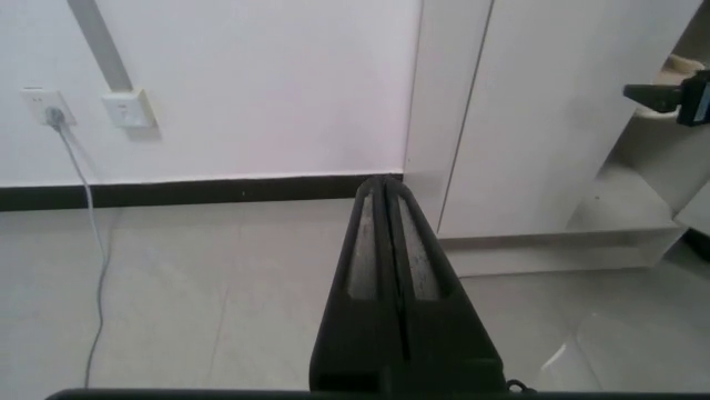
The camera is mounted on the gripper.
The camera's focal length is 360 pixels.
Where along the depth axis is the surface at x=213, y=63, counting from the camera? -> The depth of the surface at x=213, y=63 is 68.7 centimeters.
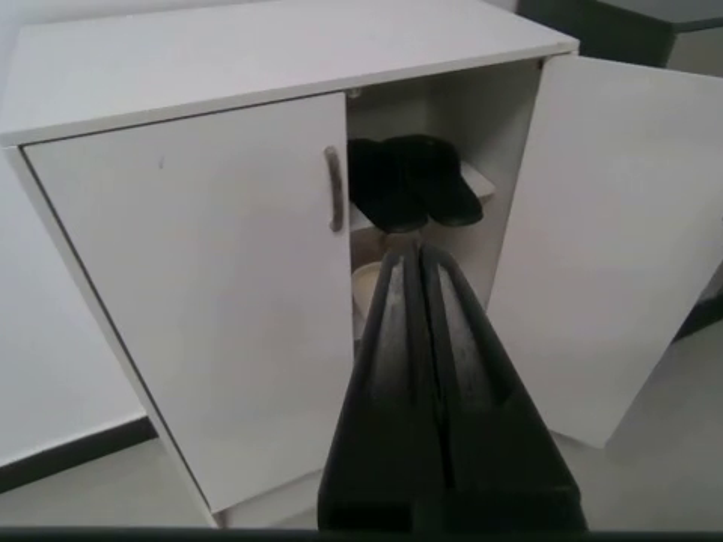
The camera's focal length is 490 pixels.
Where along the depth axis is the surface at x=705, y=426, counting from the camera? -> The depth of the surface at x=705, y=426 is 102.1 centimeters.
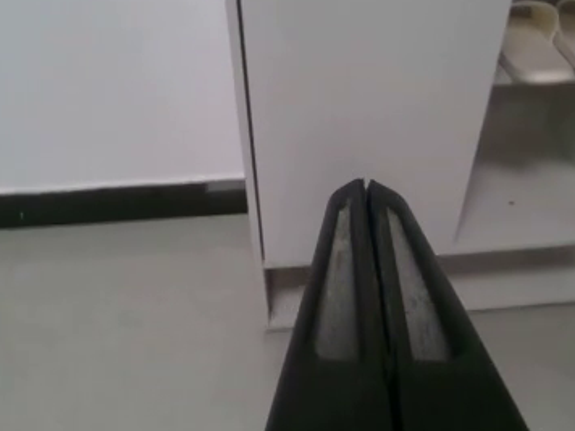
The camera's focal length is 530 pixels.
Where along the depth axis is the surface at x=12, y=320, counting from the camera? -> The depth of the surface at x=12, y=320 is 79.9 centimeters.
